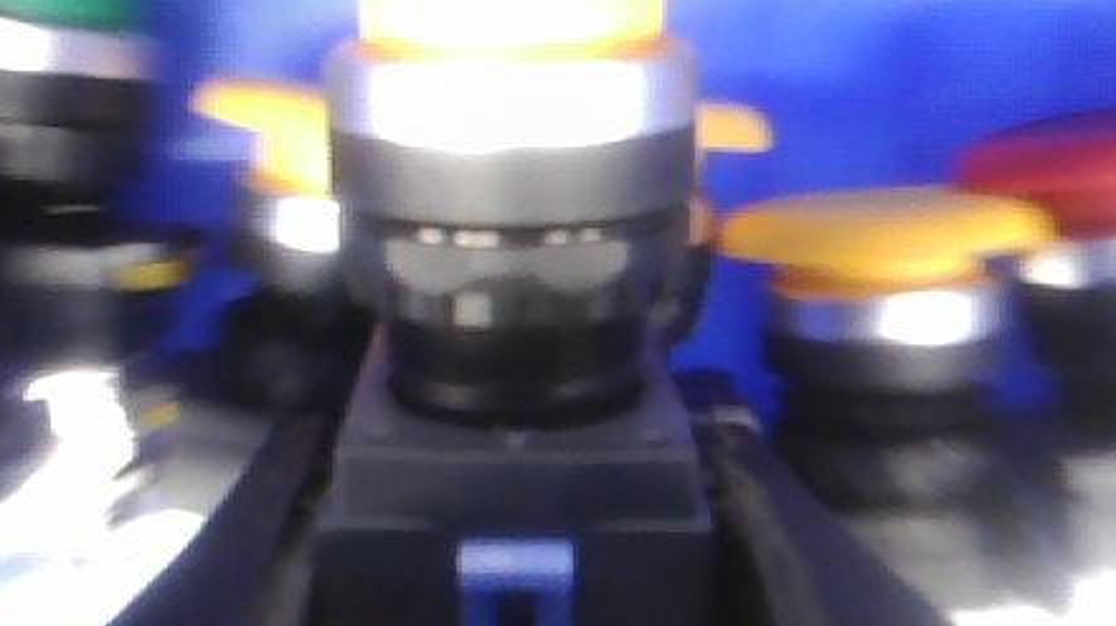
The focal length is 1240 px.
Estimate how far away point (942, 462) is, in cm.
15.0
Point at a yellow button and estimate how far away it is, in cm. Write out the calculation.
Pixel: (856, 242)
Opposite edges: (724, 251), (1050, 230)
Apparent size = √((1050 − 724)² + (251 − 230)²) = 327 px
Actual size ≈ 3.9 cm
Distance = focal length × actual size ÷ apparent size = 1240 × 3.9 ÷ 327 = 14.8 cm
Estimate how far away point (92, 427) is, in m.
0.152
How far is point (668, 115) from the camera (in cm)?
9.8
